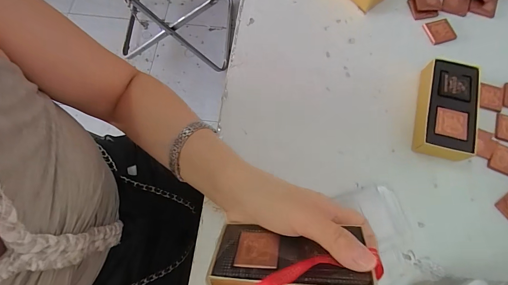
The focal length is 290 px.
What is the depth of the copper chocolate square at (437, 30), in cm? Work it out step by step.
Endpoints: (427, 35), (452, 28)
True size ~ 3.6 cm
Size in the image = sqrt((452 - 427)**2 + (35 - 28)**2) = 26 px
Distance = focal length * true size / size in the image = 290 * 3.6 / 26 = 40.2 cm
